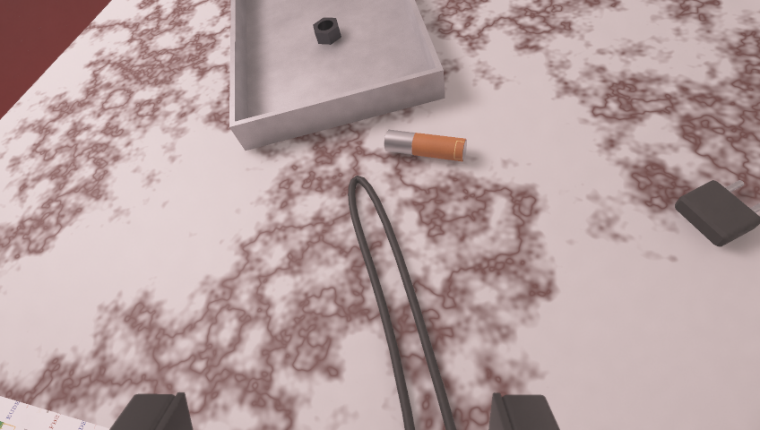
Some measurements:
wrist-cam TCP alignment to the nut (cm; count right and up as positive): -5.0, 8.5
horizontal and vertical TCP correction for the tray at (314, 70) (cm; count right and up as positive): -6.3, 4.8
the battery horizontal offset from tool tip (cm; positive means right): 4.2
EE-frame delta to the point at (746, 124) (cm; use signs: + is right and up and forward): 27.8, 1.7, 25.9
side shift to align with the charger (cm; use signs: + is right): 22.2
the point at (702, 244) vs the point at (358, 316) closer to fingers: point at (358, 316)
